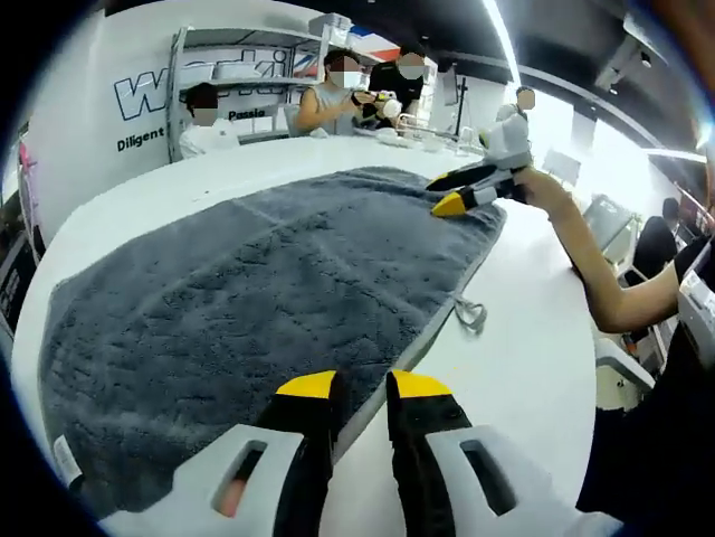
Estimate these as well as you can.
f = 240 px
From the viewpoint of this photo, the point at x=381, y=394 is 115 millimetres away.
Of the point at x=273, y=102 and the white table located at x=525, y=347, the lower depth value goes to the white table located at x=525, y=347.
The camera is separated from the point at x=390, y=74 by 1207 millimetres.
From where the picture was taken, the grey towel located at x=246, y=291 is about 161 millimetres away.
The distance between the camera and the point at x=337, y=239 comes out to 231 millimetres.
The camera sees the point at x=564, y=279 at a depth of 243 millimetres.
Going straight from the grey towel located at x=246, y=291 to the white table located at x=525, y=347 covers 225 millimetres.
A straight line from the point at x=273, y=102 to the point at x=337, y=239 would be 2995 millimetres long.
